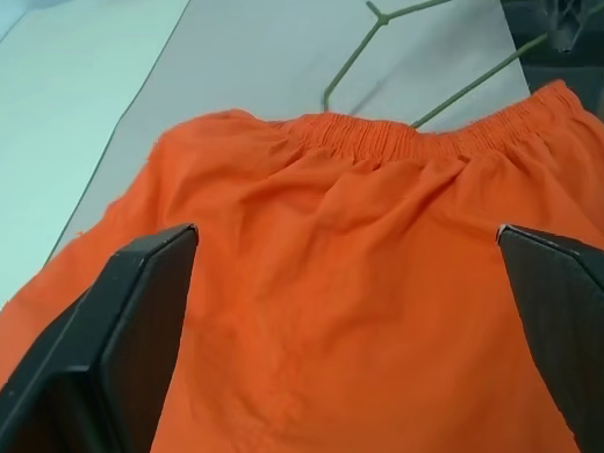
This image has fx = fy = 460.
**Question:** The shorts @ (376, 287) is how far from the camera, in centimeters?
**Answer:** 24.7

**Question:** From where the camera stands, is the spot at pixel (507, 445) or the spot at pixel (356, 277) closer?
**Answer:** spot at pixel (507, 445)

**Question:** In this picture, how far from the camera is the spot at pixel (481, 224), in centimeters?
**Answer:** 24.4

**Question:** Distance of the spot at pixel (547, 128) from the lens, in centimeters?
**Answer:** 26.7

